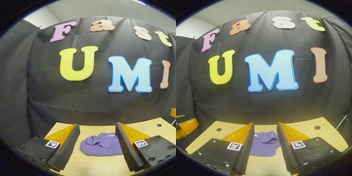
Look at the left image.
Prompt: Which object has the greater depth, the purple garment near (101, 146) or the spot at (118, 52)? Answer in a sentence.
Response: Between the purple garment near (101, 146) and the spot at (118, 52), the object deeper in the scene is the spot at (118, 52).

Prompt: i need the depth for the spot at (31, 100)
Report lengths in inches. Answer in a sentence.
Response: From the lens, the spot at (31, 100) is about 31.4 inches away.

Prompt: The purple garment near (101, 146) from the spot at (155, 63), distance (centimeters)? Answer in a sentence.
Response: The straight-line distance between the purple garment near (101, 146) and the spot at (155, 63) is 91.0 centimeters.

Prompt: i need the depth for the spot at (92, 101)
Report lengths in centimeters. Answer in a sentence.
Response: Looking through the camera, the spot at (92, 101) is about 64.7 centimeters away.

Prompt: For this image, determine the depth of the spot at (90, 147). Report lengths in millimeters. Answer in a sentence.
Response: Looking through the camera, the spot at (90, 147) is about 378 millimeters away.

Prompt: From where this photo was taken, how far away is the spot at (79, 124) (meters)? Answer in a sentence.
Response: The spot at (79, 124) lies at roughly 0.695 meters from the camera.

